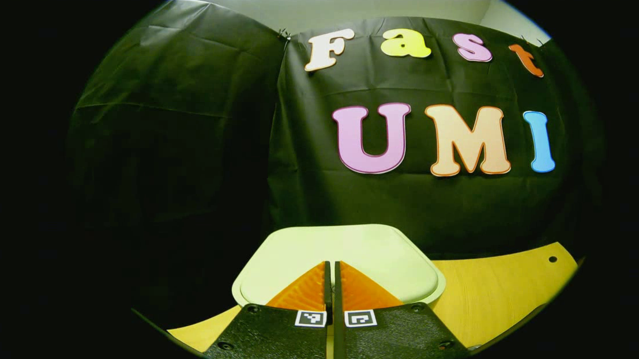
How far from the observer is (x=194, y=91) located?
0.454m

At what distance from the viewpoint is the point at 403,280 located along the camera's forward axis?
11.8 cm

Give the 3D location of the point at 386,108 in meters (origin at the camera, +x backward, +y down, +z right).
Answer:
(-0.598, -0.302, 0.245)

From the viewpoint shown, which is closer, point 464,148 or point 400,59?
point 464,148

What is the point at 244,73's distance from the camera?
2.040ft

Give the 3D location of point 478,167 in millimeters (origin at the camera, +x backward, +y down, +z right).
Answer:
(-460, -42, 555)

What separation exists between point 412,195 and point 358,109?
426 mm

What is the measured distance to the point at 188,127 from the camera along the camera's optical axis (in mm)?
476

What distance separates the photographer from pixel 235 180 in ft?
2.238

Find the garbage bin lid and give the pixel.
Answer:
(339, 252)

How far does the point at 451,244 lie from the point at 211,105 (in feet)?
3.610

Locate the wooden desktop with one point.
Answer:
(501,298)

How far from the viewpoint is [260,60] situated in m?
0.676

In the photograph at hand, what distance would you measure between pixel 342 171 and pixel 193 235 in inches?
25.28

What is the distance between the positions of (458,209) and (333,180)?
0.517 m

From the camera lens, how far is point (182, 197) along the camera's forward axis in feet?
1.586

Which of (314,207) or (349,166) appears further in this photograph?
(314,207)

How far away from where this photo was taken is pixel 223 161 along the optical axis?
0.624 metres

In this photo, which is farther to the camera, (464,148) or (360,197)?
(360,197)
